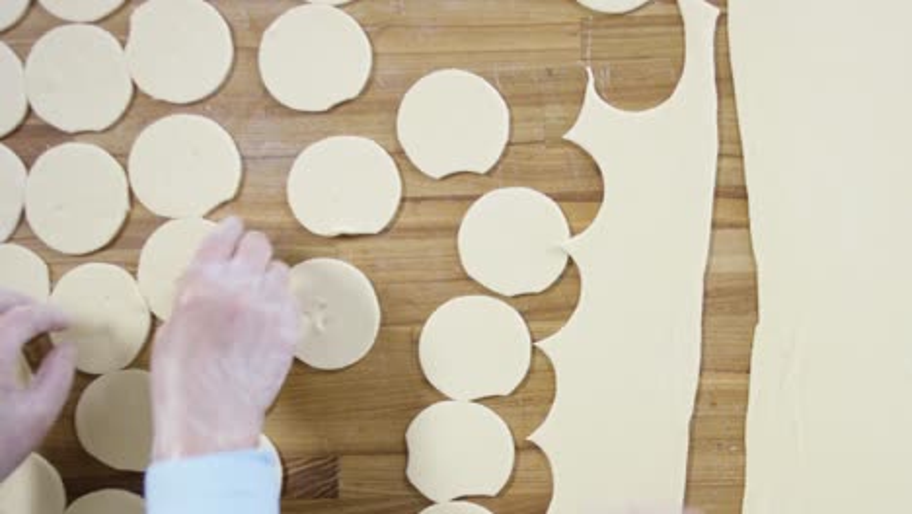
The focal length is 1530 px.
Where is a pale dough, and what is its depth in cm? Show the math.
Position in the image: (343, 187)
Endpoints: (289, 189), (400, 185)
Size in the image = sqrt((400 - 289)**2 + (189 - 185)**2) = 111 px
Real size ~ 7.8 cm
Depth = focal length * real size / size in the image = 1530 * 7.8 / 111 = 107.5 cm
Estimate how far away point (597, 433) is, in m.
1.07
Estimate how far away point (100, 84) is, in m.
1.08
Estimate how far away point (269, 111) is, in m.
1.08
